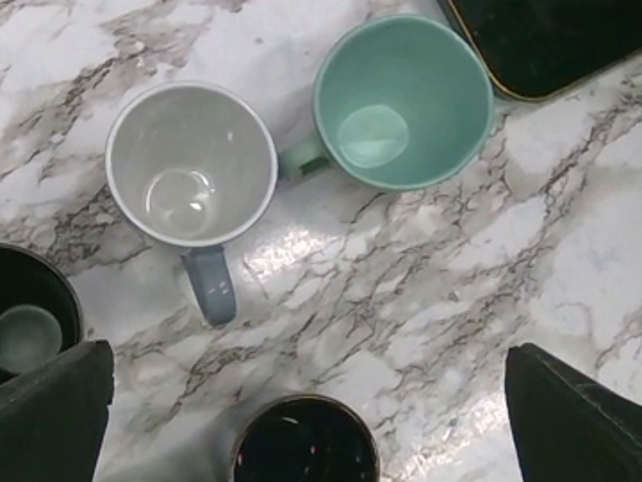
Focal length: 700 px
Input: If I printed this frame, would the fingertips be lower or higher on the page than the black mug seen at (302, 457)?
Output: Higher.
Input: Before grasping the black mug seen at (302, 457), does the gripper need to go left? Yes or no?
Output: Yes.
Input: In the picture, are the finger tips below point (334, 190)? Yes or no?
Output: Yes.
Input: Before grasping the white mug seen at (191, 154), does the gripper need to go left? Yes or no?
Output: Yes.
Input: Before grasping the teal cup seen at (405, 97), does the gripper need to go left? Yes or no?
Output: No.
